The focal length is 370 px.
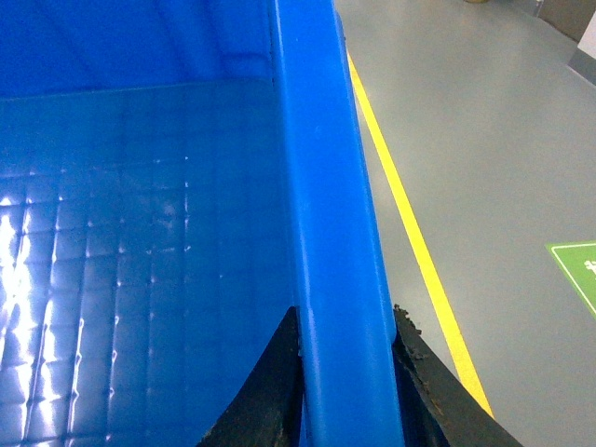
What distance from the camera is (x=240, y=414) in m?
0.063

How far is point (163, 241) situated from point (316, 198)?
18.9 cm

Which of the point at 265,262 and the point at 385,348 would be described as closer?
the point at 385,348

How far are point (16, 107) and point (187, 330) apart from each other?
8.33 inches

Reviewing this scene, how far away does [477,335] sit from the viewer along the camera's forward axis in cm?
118.2

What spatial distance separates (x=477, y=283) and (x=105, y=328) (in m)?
1.301

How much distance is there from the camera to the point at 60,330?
222 millimetres

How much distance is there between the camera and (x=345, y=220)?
0.074 meters

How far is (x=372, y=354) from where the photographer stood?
2.71 inches

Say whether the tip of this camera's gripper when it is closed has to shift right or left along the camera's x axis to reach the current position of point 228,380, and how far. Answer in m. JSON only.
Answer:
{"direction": "left", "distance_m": 0.051}

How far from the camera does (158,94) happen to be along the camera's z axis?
0.270 m

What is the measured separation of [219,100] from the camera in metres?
0.268

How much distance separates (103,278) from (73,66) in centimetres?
14.9

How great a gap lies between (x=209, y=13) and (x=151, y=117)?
8.5 cm

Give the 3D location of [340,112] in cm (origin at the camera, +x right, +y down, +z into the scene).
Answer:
(0.8, -2.6, 8.1)

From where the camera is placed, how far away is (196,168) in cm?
25.5

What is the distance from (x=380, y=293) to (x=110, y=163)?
245 millimetres

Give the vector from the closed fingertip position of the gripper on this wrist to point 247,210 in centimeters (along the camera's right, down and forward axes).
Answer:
(-4.6, -3.6, 14.4)

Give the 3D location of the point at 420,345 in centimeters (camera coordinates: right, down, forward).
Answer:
(2.3, 2.3, 7.5)

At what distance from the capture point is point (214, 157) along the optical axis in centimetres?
25.7

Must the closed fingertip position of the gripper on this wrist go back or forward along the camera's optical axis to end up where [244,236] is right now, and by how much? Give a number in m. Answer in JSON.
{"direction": "forward", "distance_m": 0.138}

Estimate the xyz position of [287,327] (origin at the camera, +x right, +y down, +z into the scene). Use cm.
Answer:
(-0.3, 2.0, 7.6)

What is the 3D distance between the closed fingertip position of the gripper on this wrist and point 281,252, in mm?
136

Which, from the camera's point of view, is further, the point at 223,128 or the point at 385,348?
the point at 223,128

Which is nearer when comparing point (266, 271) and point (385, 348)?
point (385, 348)
